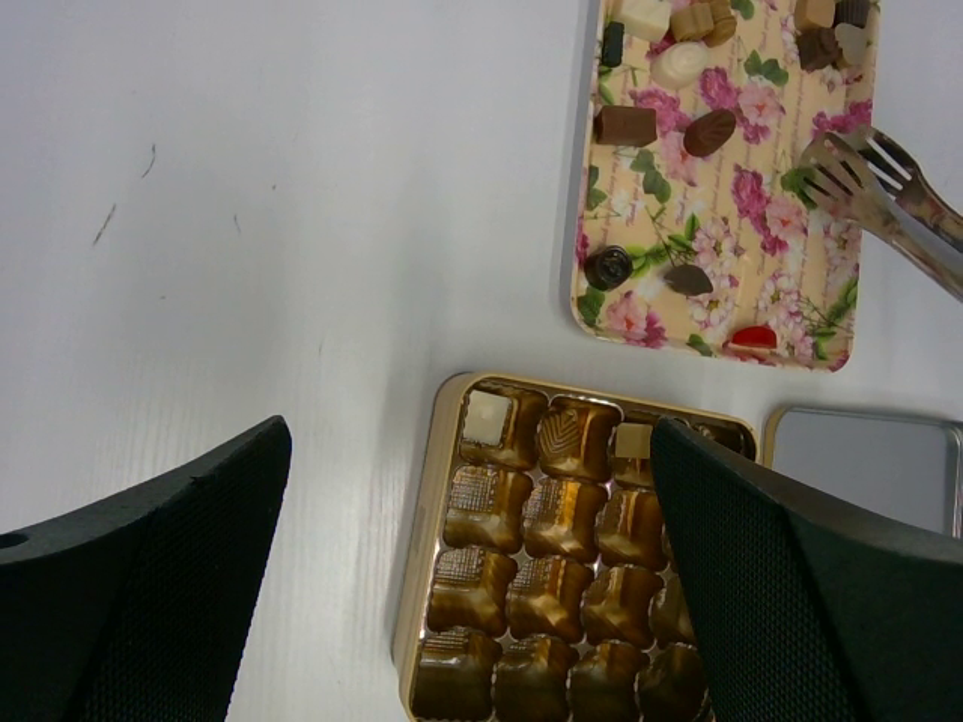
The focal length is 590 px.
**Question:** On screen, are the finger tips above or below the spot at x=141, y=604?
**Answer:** above

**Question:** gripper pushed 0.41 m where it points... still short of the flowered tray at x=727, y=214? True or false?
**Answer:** false

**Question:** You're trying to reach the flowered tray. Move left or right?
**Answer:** right

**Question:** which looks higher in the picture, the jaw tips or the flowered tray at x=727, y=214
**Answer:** the flowered tray at x=727, y=214

